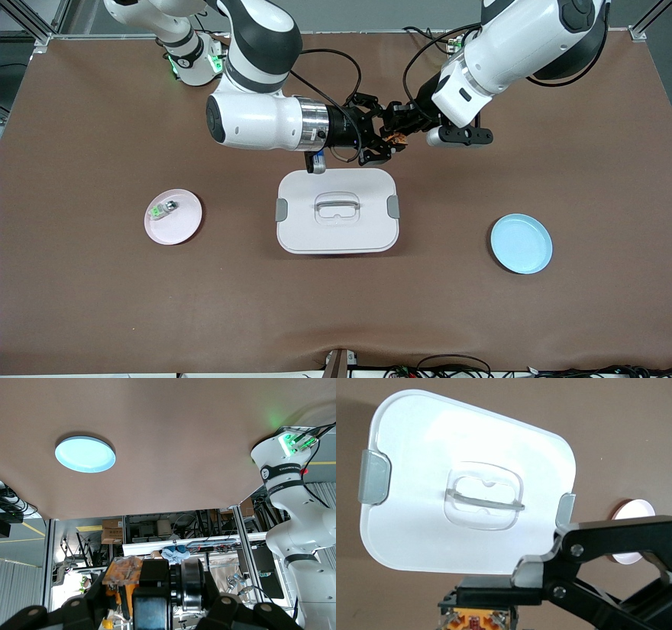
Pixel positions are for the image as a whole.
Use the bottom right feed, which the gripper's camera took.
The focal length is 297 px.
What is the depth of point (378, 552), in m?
0.387
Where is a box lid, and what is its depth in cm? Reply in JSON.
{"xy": [432, 472], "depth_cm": 39.3}
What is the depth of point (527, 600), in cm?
13.8
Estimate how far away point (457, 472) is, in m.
0.408
